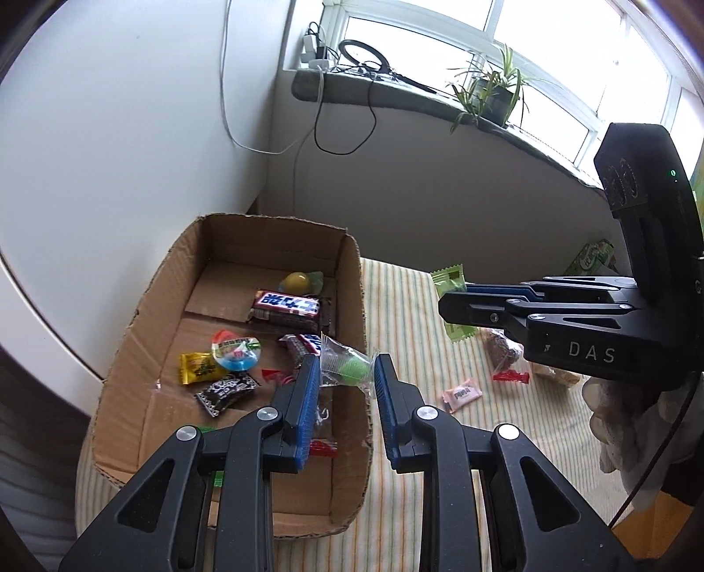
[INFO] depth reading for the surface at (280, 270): 11.4 inches
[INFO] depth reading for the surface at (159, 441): 5.7 inches
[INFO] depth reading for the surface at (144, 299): 6.5 inches
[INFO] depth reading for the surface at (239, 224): 10.0 inches
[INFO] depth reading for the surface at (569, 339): 2.6 inches
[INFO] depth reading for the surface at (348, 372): 4.7 inches
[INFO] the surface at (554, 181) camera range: 21.7 inches
